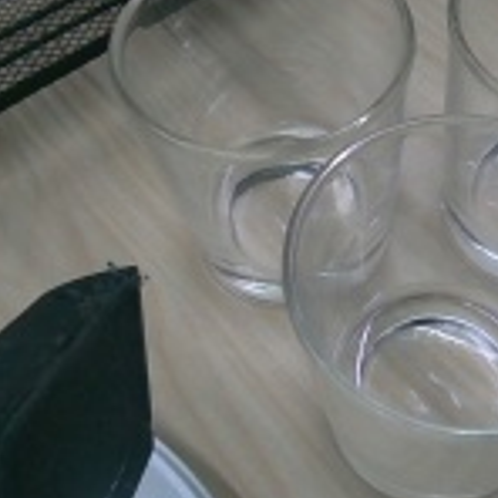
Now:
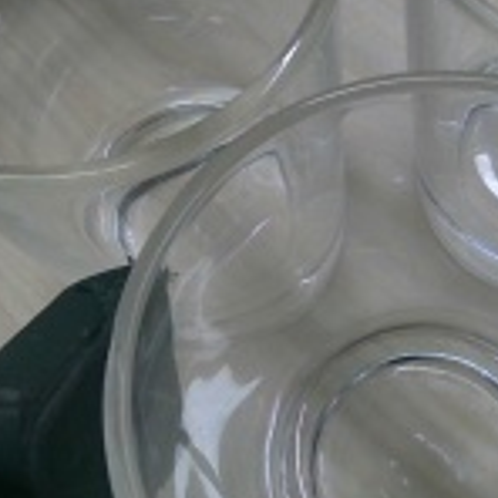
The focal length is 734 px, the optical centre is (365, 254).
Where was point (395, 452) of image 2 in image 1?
[414, 382]
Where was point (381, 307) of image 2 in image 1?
[410, 286]
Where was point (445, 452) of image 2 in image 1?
[449, 385]
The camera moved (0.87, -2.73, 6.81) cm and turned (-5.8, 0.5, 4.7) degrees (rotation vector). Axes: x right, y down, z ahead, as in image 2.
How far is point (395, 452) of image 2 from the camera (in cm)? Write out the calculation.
Match in image 1: (414, 382)
Lens distortion: small
Corrected for the turn = (414, 382) rotated by (5.8, -0.5, -4.7) degrees = (414, 302)
Parallax in y = 302 - 452 = -150 px
Pixels from centre = 302 - 254 = 48 px
Depth = (focal length · move down - pixels from centre · move ahead) / parallax = (734 · (-2.73) - 48 · 6.81) / (-150) = (-2003.82 - 326.88) / (-150) = -2330.7 / (-150) = 15.5 cm
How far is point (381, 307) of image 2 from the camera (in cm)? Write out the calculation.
Match in image 1: (410, 286)
Lens distortion: small
Corrected for the turn = (410, 286) rotated by (5.8, -0.5, -4.7) degrees = (403, 208)
Parallax in y = 208 - 307 = -99 px
Pixels from centre = 208 - 254 = -46 px
Depth = (focal length · move down - pixels from centre · move ahead) / parallax = (734 · (-2.73) - (-46) · 6.81) / (-99) = (-2003.82 - (-313.26)) / (-99) = -1690.56 / (-99) = 17.1 cm
